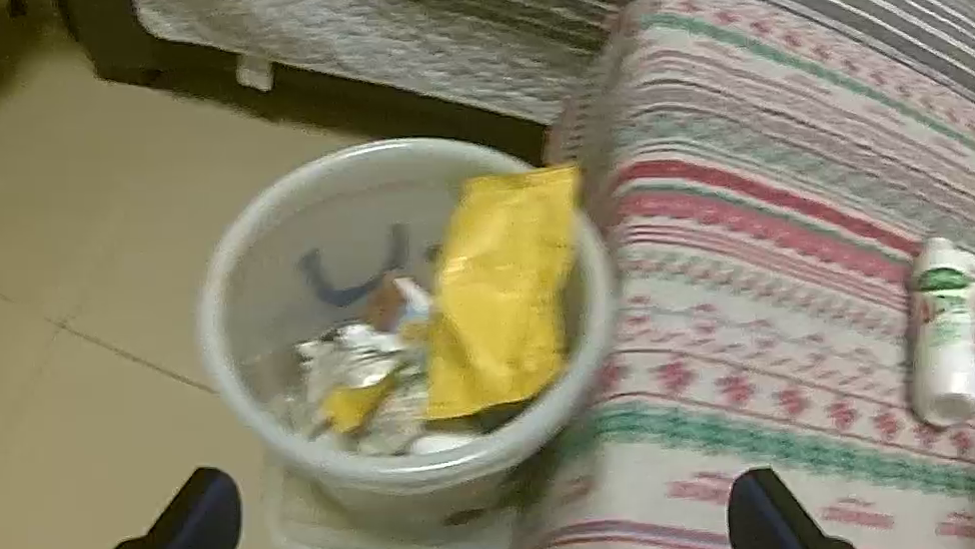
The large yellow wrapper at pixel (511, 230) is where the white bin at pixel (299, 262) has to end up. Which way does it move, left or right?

right

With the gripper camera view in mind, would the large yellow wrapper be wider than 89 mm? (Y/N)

N

